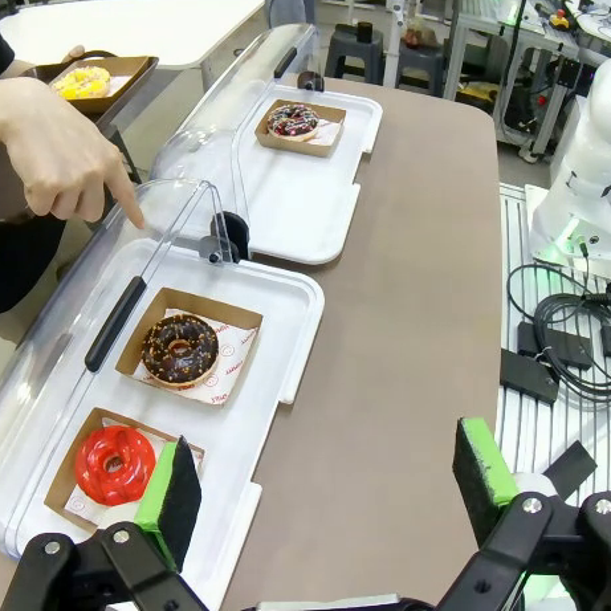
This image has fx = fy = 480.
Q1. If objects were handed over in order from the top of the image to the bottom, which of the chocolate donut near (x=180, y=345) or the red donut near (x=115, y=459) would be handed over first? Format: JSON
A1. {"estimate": "the chocolate donut"}

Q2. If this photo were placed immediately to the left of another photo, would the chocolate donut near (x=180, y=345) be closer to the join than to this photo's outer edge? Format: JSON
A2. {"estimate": "no"}

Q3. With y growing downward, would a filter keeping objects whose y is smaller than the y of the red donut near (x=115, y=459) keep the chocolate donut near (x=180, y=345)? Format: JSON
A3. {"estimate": "yes"}

